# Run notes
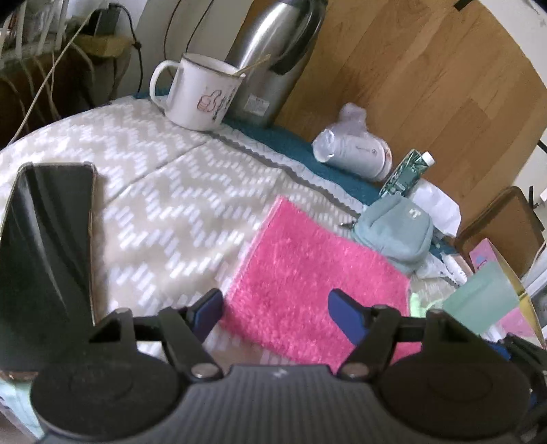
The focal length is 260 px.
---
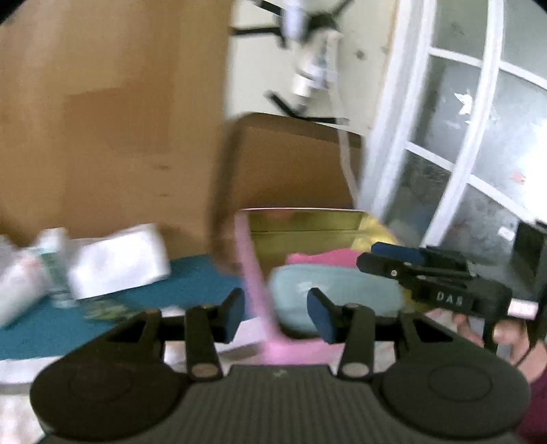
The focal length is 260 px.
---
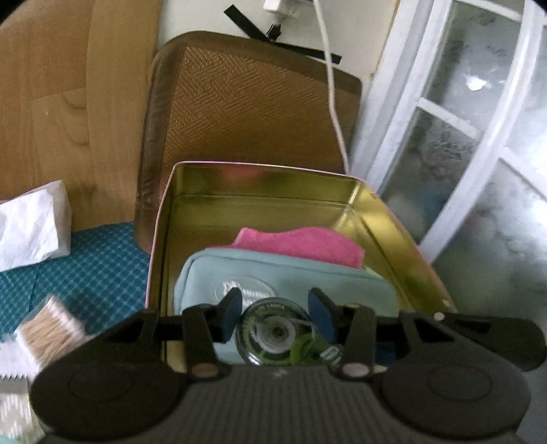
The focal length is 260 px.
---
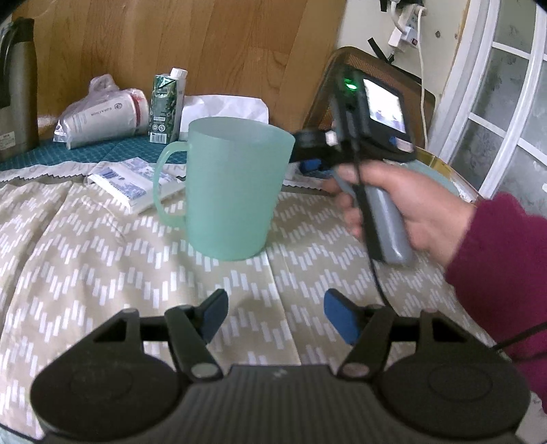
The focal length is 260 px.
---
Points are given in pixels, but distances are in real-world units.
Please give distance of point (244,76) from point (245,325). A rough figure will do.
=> 47 cm
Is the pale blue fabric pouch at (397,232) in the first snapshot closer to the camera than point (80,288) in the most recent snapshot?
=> No
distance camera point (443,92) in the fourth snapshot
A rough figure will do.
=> 57 cm
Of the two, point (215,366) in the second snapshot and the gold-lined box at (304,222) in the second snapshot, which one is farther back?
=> The gold-lined box at (304,222) in the second snapshot
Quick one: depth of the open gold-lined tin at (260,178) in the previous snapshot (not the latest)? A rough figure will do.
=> 37 cm
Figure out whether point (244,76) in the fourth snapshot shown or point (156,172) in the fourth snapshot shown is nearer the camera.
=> Point (156,172) in the fourth snapshot shown
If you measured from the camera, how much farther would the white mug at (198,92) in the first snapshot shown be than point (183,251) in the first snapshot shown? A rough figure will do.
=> 8 cm
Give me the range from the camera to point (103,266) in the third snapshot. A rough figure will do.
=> 25 cm
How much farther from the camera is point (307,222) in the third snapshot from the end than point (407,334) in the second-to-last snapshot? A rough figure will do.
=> 47 cm
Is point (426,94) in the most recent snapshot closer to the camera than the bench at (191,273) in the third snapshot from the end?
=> No
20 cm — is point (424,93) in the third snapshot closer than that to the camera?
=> No
